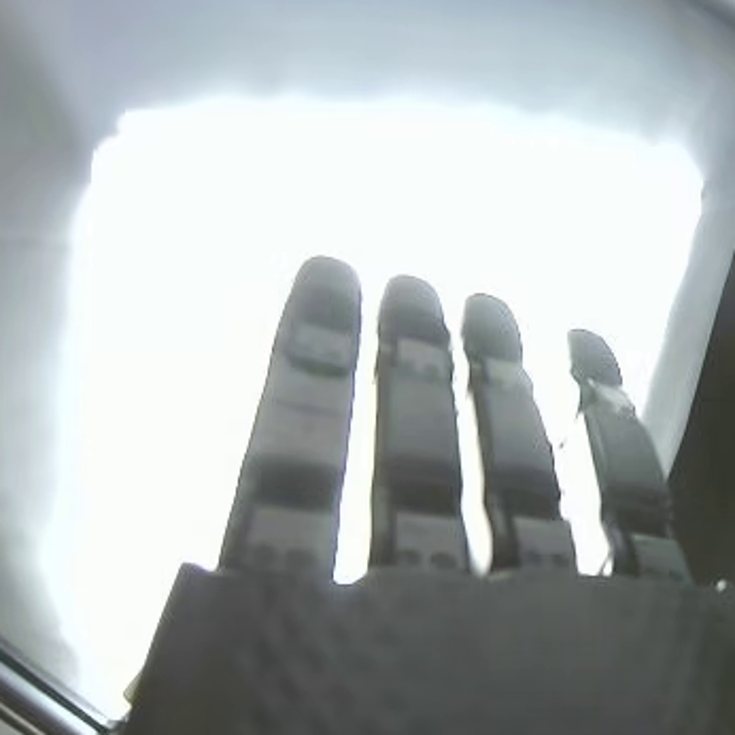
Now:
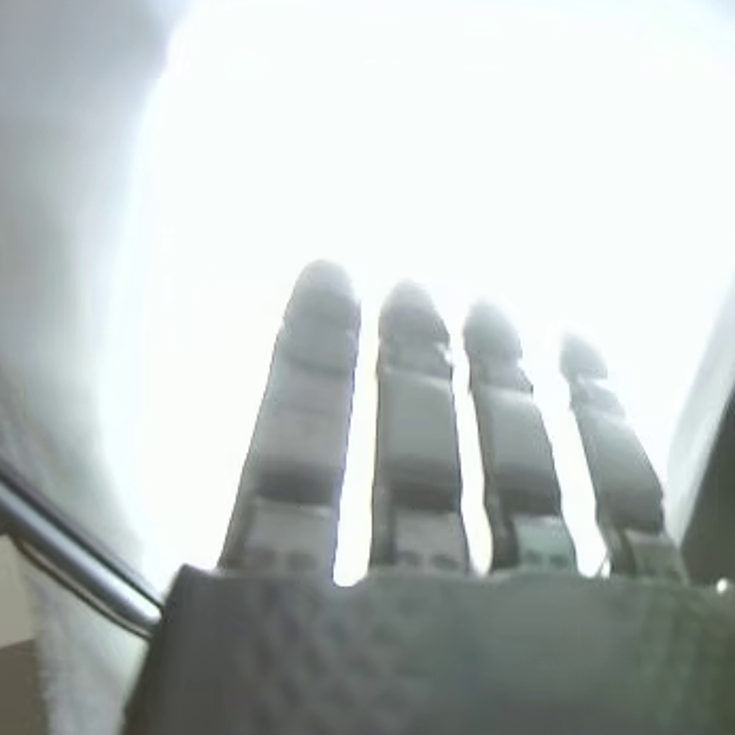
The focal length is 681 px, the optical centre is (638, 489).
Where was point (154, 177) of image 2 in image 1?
[79, 282]
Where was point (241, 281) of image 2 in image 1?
[171, 380]
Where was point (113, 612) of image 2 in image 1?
[33, 725]
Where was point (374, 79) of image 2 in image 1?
[308, 180]
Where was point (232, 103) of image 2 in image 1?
[162, 207]
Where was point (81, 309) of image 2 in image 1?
[1, 415]
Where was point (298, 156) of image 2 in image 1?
[230, 256]
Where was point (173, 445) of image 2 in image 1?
[98, 547]
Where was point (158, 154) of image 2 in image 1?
[84, 259]
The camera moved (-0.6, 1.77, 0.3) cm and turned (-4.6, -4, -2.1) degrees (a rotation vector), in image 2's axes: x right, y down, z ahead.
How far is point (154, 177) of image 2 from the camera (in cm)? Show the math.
In image 1: (79, 282)
Lens distortion: too large to triangulate
Estimated depth: about 31.3 cm
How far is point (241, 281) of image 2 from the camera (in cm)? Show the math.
In image 1: (171, 380)
Lens distortion: too large to triangulate
Estimated depth: about 36.6 cm
